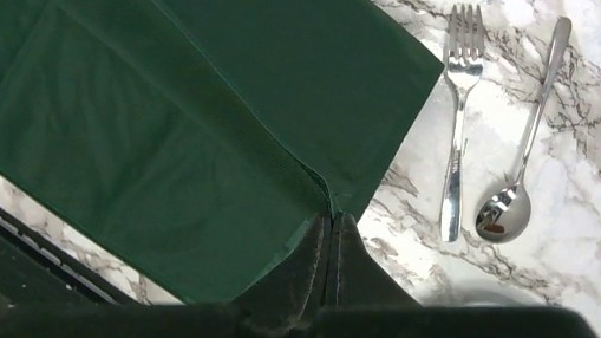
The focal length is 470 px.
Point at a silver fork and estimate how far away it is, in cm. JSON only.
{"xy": [464, 49], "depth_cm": 31.5}
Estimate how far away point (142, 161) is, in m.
0.324
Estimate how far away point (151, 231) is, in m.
0.344
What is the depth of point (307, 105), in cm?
27.1
